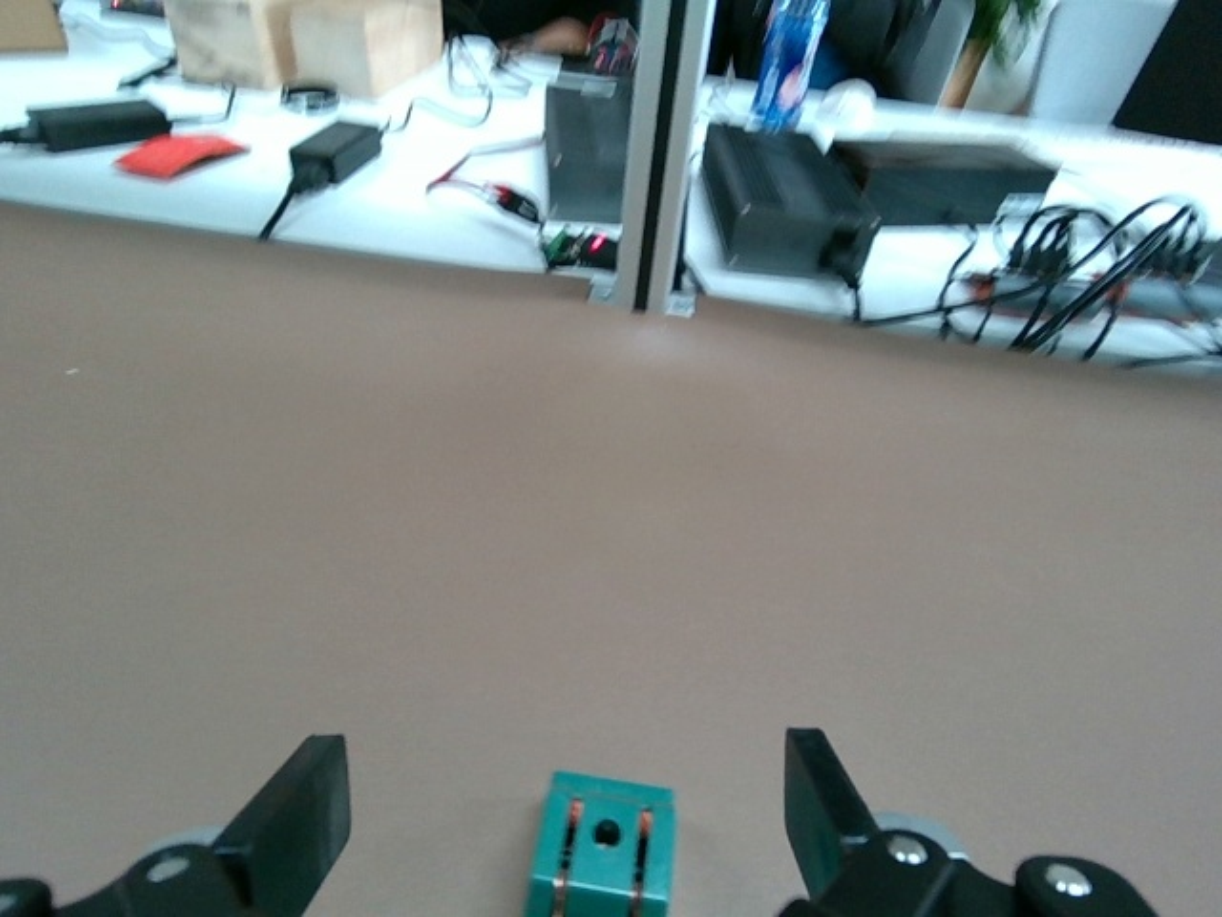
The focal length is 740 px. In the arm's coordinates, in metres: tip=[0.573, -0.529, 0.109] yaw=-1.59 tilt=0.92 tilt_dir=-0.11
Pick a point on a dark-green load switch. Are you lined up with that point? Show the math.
Dark-green load switch: pixel (604, 851)
Going straight down, the gripper lands at: (558, 863)
Gap right in the image ~ 0.014 m
Gap up in the image ~ 0.003 m
Image right, in the arm's axes = (cos(yaw), sin(yaw)) = (cos(-1.59), sin(-1.59)) = (-0.019, -1.000)
Image up, in the arm's axes = (-sin(yaw), cos(yaw)) = (1.000, -0.019)
Move = gap right * image right + gap up * image up = 0.014 * (-0.019, -1.000) + 0.003 * (1.000, -0.019) = (0.003, -0.014) m
New position = tip + move = (0.573, -0.529) + (0.003, -0.014) = (0.576, -0.543) m
Distance to move = sqrt(0.003**2 + (-0.014)**2) = 0.014 m
Lined up (within 0.02 m)? 0.014 < 0.02, so yes
